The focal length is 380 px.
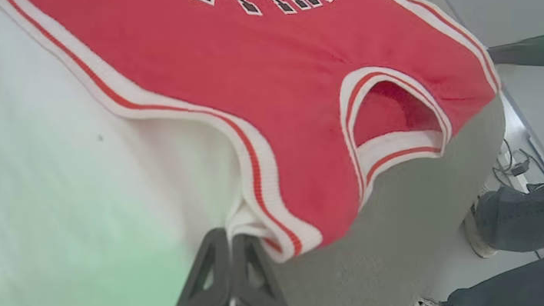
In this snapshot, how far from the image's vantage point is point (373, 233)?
0.266 m

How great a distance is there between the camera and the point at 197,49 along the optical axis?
0.639 feet

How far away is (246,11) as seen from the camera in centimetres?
23.6

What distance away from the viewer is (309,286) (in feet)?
0.707

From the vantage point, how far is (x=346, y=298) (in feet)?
0.753

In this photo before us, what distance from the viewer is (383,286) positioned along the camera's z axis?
0.828 ft

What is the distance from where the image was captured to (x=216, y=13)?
0.726 ft

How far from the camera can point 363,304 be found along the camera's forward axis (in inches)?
9.29

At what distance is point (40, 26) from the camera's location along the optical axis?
154mm
